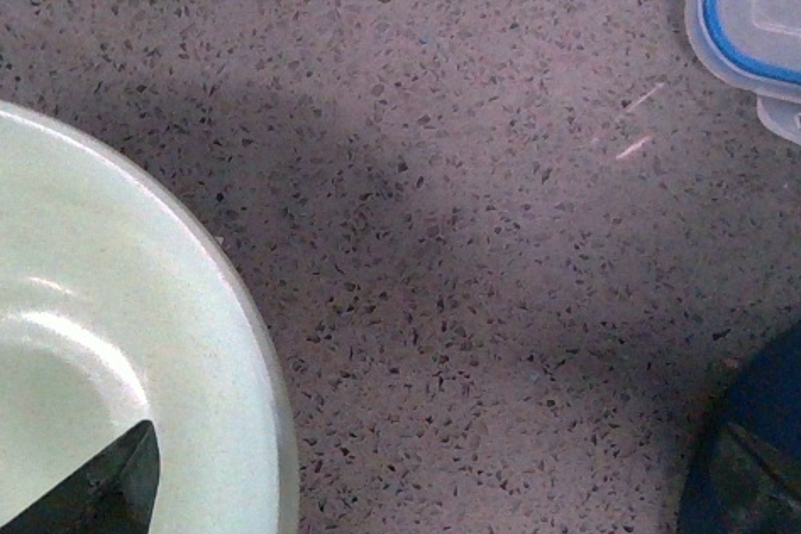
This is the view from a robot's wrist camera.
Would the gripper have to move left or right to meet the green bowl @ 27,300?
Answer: Left, that's it.
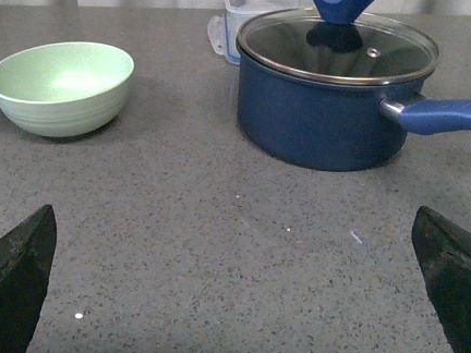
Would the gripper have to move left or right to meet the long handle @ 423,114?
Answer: Right, that's it.
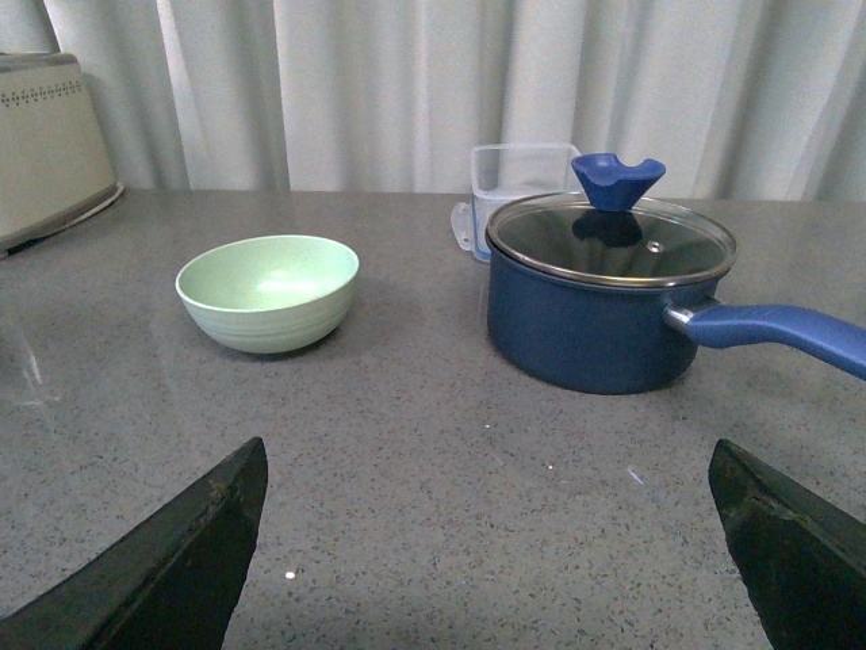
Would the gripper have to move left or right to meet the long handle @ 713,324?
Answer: Right, that's it.
